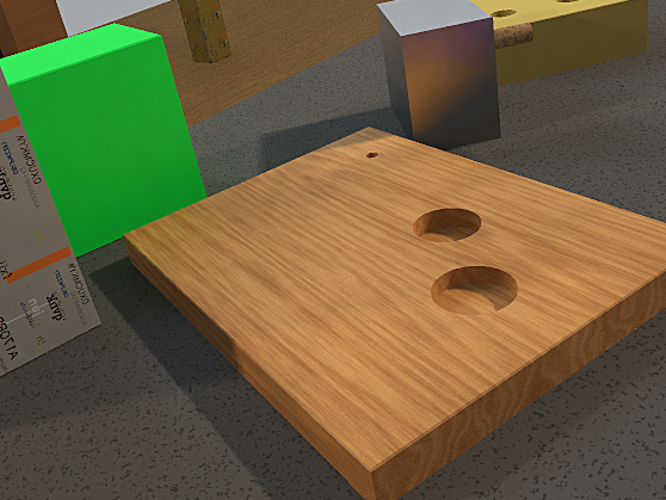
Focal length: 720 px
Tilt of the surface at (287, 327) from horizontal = 0°
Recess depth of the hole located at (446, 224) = 0.8 cm
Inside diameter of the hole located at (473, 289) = 2.7 cm
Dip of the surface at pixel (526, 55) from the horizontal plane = 90°
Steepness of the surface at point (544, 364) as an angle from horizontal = 90°
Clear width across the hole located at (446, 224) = 2.5 cm
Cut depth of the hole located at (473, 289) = 0.7 cm
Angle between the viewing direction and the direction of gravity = 60°
